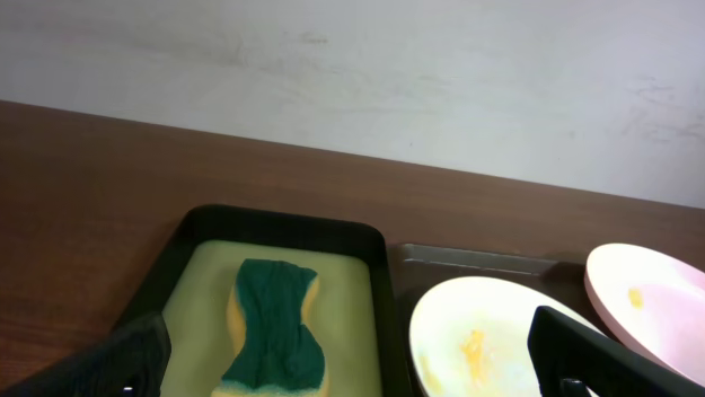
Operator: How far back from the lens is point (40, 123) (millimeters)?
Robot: 538 mm
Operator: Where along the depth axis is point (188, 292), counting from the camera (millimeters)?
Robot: 309 mm
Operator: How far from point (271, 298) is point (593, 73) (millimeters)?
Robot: 597 mm
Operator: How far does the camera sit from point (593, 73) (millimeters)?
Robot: 573 mm
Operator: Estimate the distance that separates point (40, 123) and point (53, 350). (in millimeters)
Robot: 445 mm
